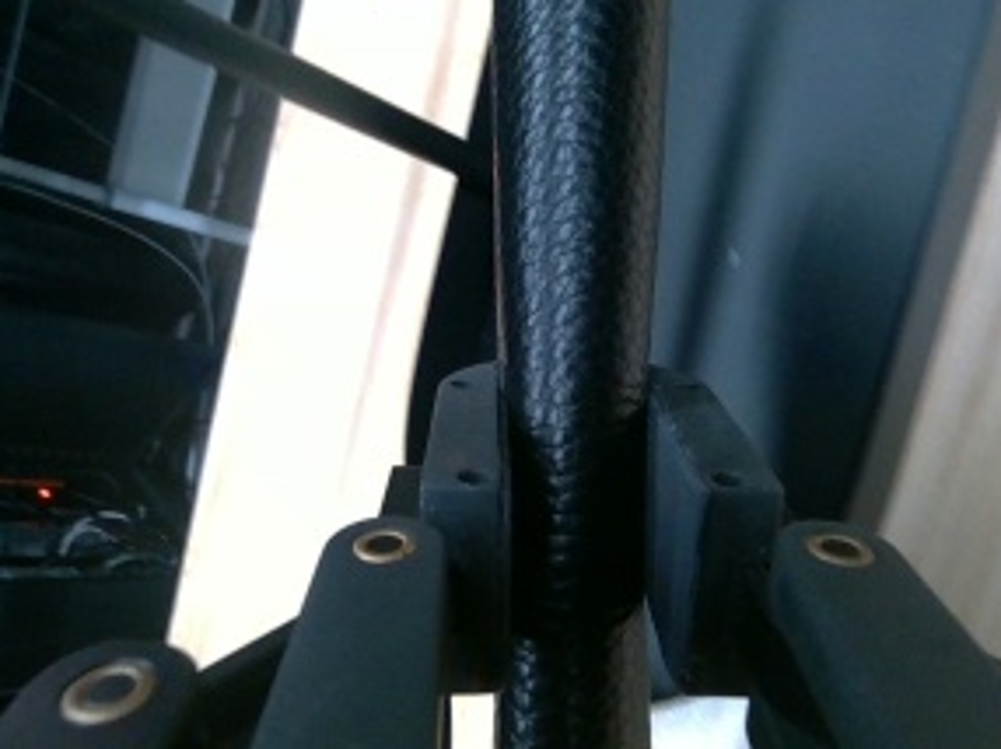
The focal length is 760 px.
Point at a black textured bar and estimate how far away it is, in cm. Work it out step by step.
Location: (579, 12)
Edge pixels: (505, 383), (645, 383)
Size in the image = 645 - 505 = 140 px
Physical size: about 1.8 cm
Depth = focal length * physical size / size in the image = 760 * 1.8 / 140 = 9.8 cm
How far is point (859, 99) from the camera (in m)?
0.20
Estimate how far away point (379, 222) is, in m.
0.35
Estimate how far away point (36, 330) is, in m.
1.46
